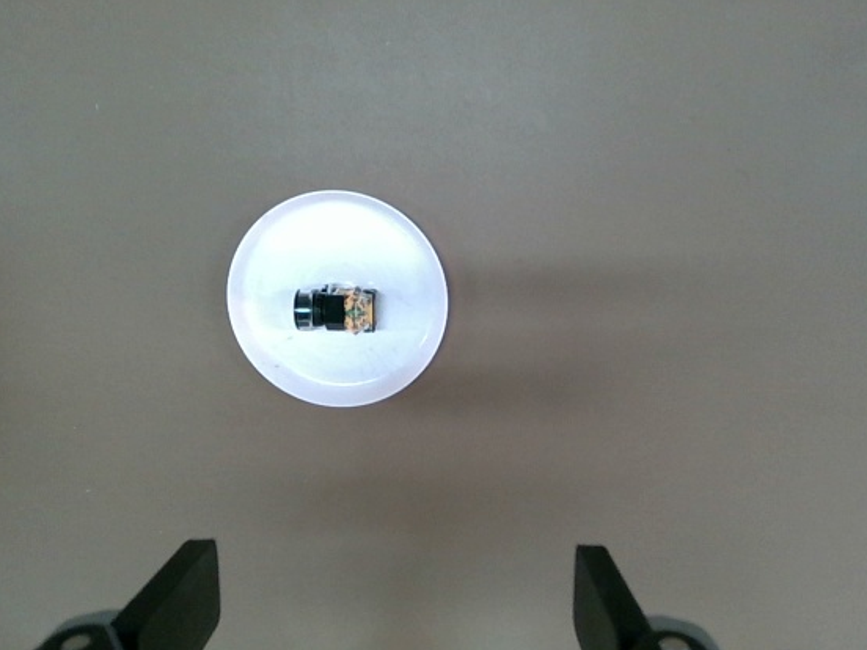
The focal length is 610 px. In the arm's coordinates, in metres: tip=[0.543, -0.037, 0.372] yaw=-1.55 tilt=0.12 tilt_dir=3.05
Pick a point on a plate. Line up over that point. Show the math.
Plate: at (398, 368)
Going straight down, the gripper lands at: (430, 308)
Gap right in the image ≈ -0.029 m
Gap up in the image ≈ -0.053 m
Image right, in the arm's axes = (cos(yaw), sin(yaw)) = (cos(-1.55), sin(-1.55)) = (0.021, -1.000)
Image up, in the arm's axes = (-sin(yaw), cos(yaw)) = (1.000, 0.021)
Move = gap right * image right + gap up * image up = -0.029 * (0.021, -1.000) + (-0.053) * (1.000, 0.021) = (-0.054, 0.028) m
Target = tip + move = (0.543, -0.037) + (-0.054, 0.028) = (0.489, -0.009) m
Distance to move = sqrt((-0.054)^2 + 0.028^2) = 0.061 m
Lined up to begin with (within 0.02 m)? 0.061 >= 0.02, so no
